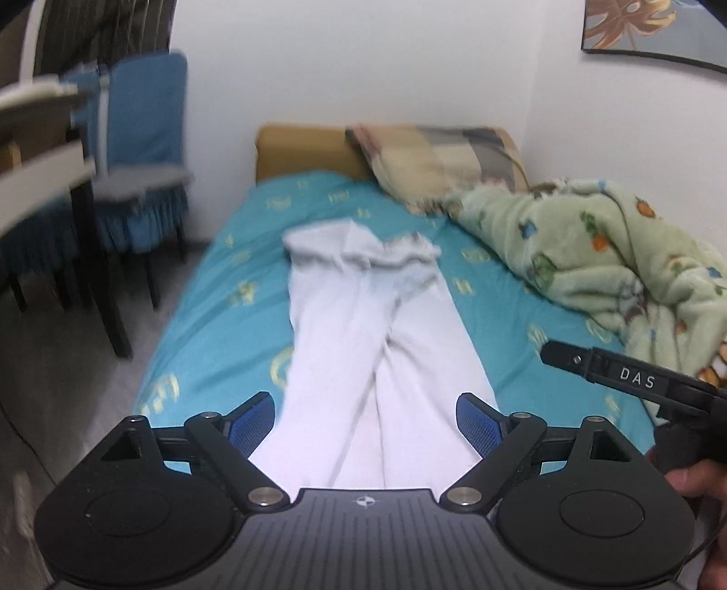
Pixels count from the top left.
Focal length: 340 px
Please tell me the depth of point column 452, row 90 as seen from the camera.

Maybe 44.3 in.

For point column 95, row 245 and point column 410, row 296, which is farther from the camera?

It would be point column 95, row 245.

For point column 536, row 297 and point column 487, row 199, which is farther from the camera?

It's point column 487, row 199.

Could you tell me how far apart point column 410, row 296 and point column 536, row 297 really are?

Somewhere around 12.9 in.

